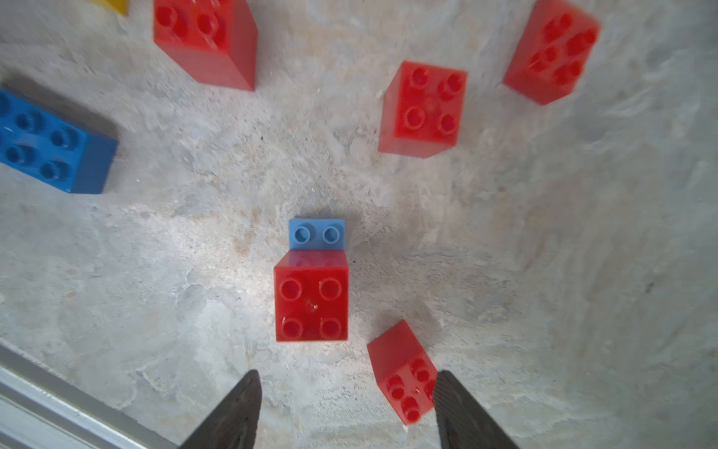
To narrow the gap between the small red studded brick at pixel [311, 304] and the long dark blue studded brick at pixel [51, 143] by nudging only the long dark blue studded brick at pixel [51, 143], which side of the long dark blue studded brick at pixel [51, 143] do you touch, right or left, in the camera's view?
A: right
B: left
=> B
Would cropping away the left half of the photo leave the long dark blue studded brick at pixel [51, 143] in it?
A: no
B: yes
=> A
